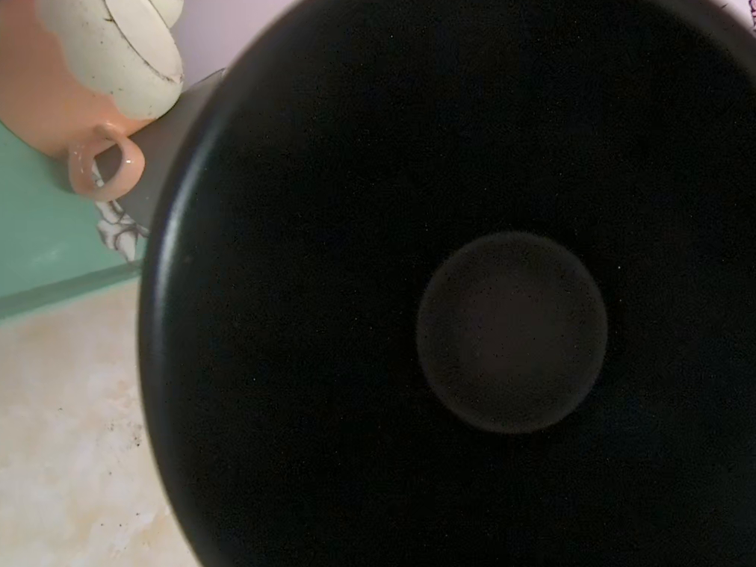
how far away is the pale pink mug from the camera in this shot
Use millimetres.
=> 298
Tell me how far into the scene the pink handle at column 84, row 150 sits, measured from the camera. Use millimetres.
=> 328
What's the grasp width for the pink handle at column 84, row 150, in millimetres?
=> 52
